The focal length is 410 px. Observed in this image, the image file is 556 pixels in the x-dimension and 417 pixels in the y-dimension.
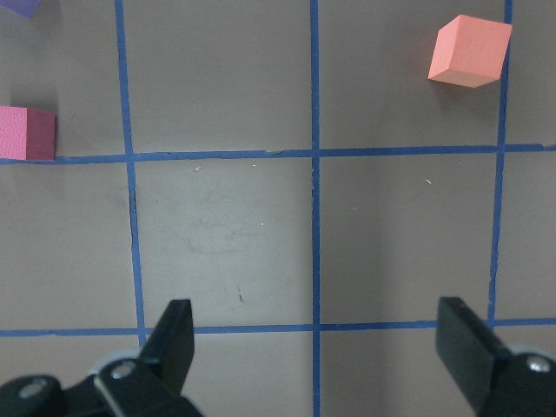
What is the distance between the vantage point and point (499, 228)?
1.776 feet

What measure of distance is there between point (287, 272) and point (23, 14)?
46.1 cm

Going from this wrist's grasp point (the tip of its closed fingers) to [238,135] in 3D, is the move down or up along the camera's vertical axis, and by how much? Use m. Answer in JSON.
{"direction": "up", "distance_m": 0.130}

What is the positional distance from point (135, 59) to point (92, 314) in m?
0.34

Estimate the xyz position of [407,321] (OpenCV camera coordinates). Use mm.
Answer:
(169, 158, 559)

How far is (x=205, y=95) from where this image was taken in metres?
0.51

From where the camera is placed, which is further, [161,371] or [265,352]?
[265,352]

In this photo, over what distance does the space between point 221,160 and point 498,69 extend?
34.3 centimetres

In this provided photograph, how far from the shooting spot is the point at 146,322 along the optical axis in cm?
55.6

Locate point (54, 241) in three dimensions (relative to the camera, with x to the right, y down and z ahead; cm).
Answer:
(-30.7, 4.6, 53.8)

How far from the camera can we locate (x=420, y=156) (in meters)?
0.53

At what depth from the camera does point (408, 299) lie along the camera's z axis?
554 millimetres

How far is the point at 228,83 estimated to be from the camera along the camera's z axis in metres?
0.51

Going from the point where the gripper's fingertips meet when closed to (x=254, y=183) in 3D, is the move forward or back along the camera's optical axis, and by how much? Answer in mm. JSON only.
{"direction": "forward", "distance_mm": 371}

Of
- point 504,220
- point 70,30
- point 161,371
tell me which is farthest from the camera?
point 504,220

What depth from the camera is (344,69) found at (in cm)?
51.0

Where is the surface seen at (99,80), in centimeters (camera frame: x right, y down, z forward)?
(-23.3, -16.0, 50.9)

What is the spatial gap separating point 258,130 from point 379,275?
25.1 cm

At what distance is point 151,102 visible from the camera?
514mm

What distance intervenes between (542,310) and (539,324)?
21mm

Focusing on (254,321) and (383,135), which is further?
(254,321)

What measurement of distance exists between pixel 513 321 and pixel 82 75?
0.66m

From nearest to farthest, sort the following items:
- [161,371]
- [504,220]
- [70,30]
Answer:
[161,371]
[70,30]
[504,220]

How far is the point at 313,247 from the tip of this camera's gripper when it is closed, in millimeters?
385

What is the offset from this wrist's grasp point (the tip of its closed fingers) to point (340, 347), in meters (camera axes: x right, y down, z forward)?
(0.066, 0.156, 0.404)

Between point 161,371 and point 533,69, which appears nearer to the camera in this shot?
point 161,371

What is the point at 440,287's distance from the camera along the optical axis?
0.55 metres
